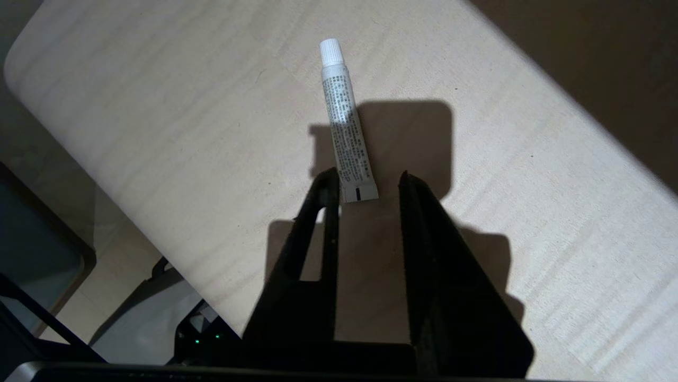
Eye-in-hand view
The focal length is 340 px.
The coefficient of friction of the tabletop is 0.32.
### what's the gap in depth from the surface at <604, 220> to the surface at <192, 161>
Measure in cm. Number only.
2.6

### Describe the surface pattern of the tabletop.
The tabletop has a pale, light wood-grain pattern.

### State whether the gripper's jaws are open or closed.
The gripper's jaws are open, with a gap between them.

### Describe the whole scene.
A small white tube with printed text lies on a light wooden table, near the tips of two black gripper fingers. The gripper casts dark shadows across the table, and darker areas surround the table's edges. At the lower left, some equipment with small green lights is partly visible.

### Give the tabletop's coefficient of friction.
0.32

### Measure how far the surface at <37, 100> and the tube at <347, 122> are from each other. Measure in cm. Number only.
17.1

